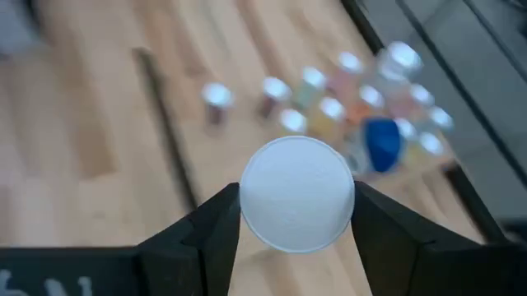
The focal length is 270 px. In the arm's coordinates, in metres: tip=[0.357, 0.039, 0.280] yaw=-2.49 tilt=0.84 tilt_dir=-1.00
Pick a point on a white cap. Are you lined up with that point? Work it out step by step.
White cap: at (297, 193)
Spot straight below the gripper: (292, 194)
Gap right in the picture ≈ 0.000 m
Gap up in the picture ≈ -0.003 m
Picture right, in the arm's axes = (cos(yaw), sin(yaw)) = (cos(-2.49), sin(-2.49)) = (-0.795, -0.606)
Picture up, in the arm's axes = (-sin(yaw), cos(yaw)) = (0.606, -0.795)
Move = gap right * picture right + gap up * picture up = 0.000 * (-0.795, -0.606) + (-0.003) * (0.606, -0.795) = (-0.002, 0.002) m
Goal = tip + move = (0.357, 0.039) + (-0.002, 0.002) = (0.355, 0.041) m
Length of the move = sqrt((-0.002)^2 + 0.002^2) = 0.003 m
Lined up (within 0.02 m)? 0.003 < 0.02, so yes
